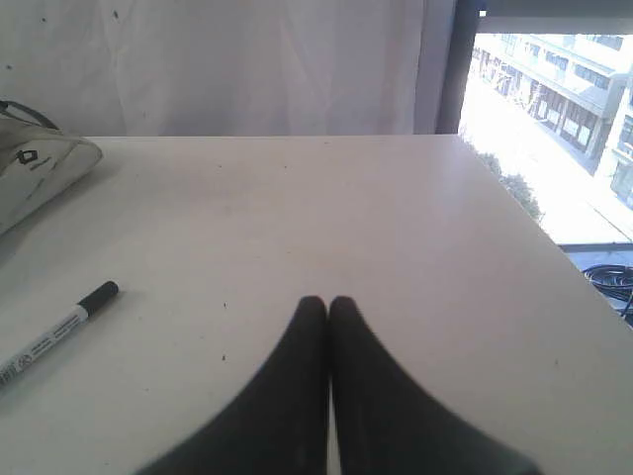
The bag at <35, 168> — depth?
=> 20.8 inches
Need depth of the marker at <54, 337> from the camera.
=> 14.3 inches
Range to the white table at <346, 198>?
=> 22.8 inches
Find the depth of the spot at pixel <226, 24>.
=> 28.0 inches
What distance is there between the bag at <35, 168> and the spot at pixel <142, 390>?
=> 12.5 inches
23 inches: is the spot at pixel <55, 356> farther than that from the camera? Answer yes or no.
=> no
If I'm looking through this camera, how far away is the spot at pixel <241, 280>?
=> 17.2 inches
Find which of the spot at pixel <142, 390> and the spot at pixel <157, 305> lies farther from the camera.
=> the spot at pixel <157, 305>
